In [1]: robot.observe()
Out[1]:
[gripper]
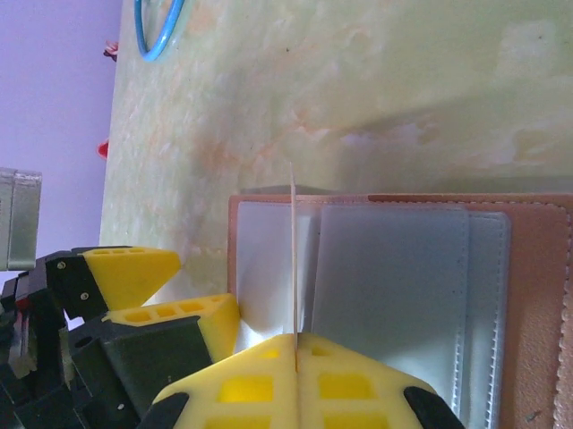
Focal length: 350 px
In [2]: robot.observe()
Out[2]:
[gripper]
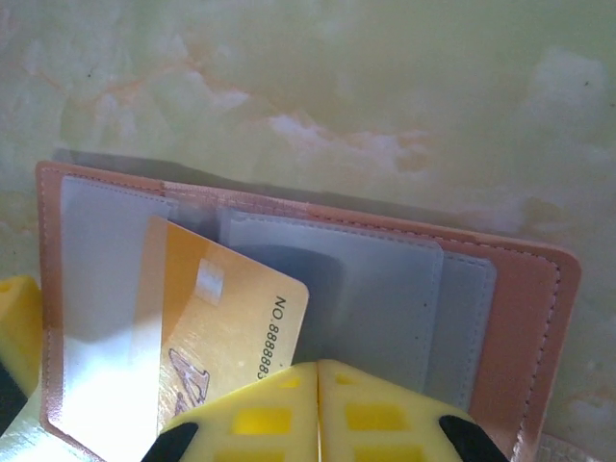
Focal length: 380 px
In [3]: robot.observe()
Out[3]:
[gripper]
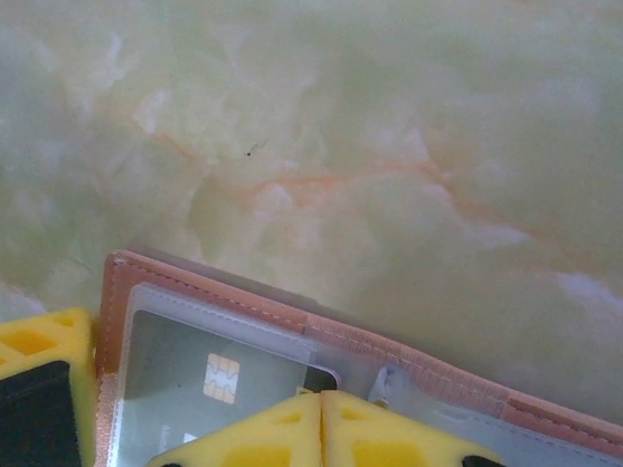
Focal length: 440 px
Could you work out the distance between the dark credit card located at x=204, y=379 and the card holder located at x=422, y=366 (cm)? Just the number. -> 5.3
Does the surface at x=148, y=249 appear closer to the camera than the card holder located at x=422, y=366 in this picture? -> No
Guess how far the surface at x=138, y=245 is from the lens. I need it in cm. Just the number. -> 11.7
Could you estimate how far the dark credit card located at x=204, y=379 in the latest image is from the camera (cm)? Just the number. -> 10.7
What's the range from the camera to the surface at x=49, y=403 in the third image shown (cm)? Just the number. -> 8.4
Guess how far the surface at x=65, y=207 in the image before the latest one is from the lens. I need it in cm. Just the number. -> 12.6
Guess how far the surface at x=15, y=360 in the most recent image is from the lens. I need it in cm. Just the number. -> 8.7
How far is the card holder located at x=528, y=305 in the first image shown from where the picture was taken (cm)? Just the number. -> 8.4
